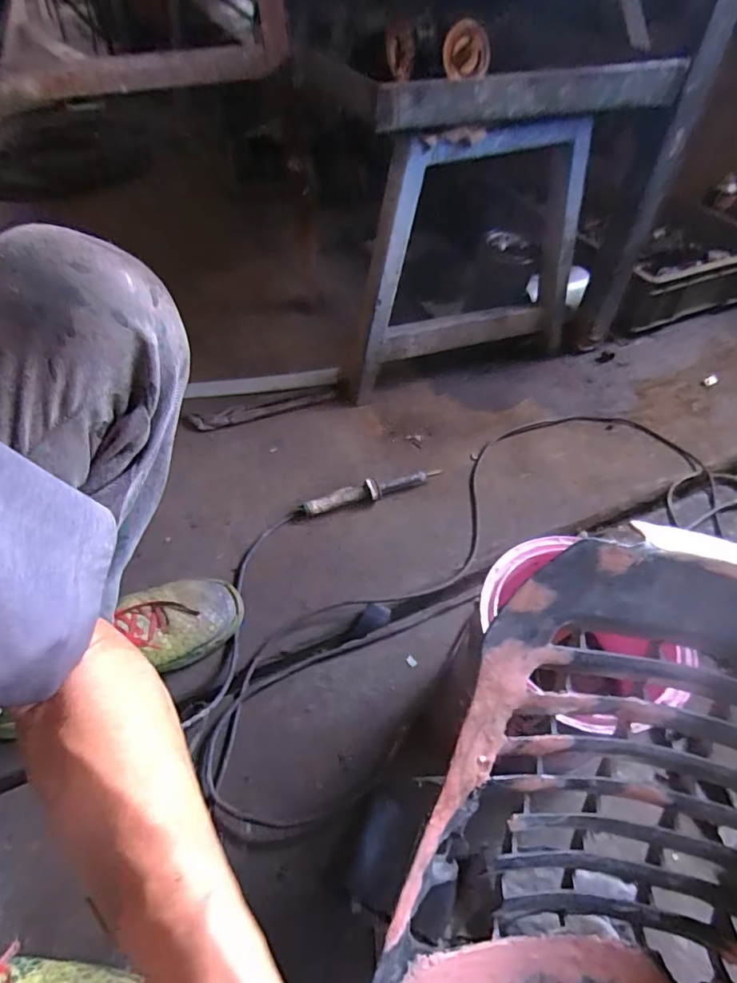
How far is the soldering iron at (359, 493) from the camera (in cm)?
73.5
